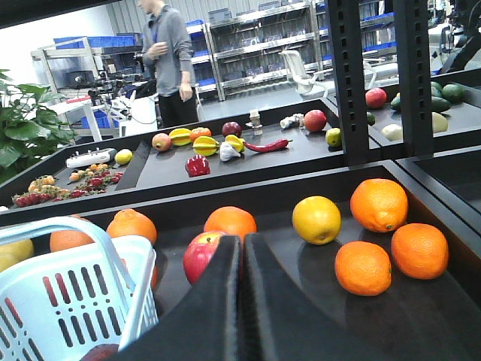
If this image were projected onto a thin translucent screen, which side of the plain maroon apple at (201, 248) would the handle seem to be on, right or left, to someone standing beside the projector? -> left
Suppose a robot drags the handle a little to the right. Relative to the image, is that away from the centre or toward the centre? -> toward the centre
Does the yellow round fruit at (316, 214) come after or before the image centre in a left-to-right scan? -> after
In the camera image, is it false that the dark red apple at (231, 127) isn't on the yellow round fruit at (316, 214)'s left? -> yes
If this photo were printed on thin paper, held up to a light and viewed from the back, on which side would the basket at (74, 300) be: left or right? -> right
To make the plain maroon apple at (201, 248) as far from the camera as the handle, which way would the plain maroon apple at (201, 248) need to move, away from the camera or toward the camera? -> toward the camera
